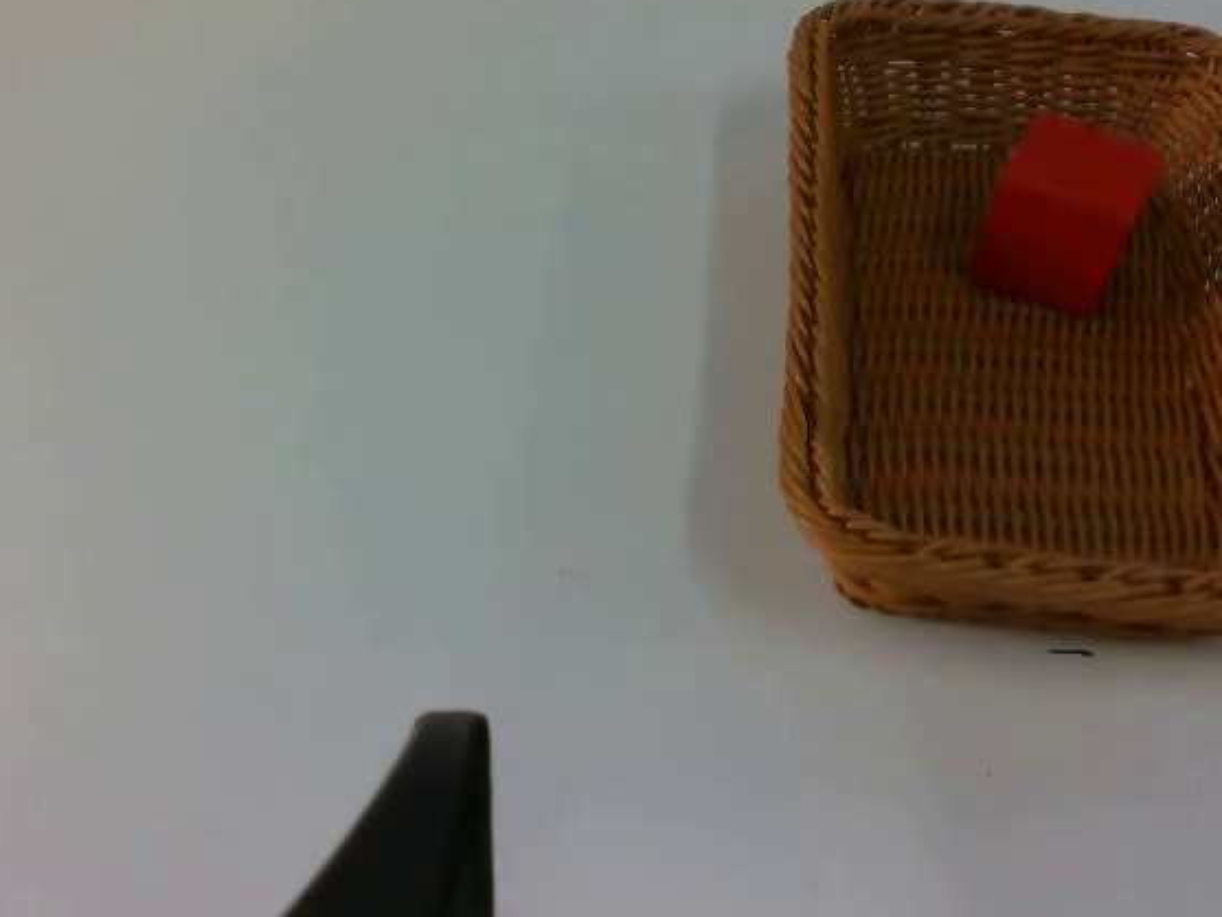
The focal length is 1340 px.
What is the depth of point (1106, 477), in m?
0.473
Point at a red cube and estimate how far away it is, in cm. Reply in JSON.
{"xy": [1065, 211], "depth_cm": 49.0}
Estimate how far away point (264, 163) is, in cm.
61.0
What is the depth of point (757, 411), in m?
0.509
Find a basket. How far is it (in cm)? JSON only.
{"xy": [806, 319], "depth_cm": 45.6}
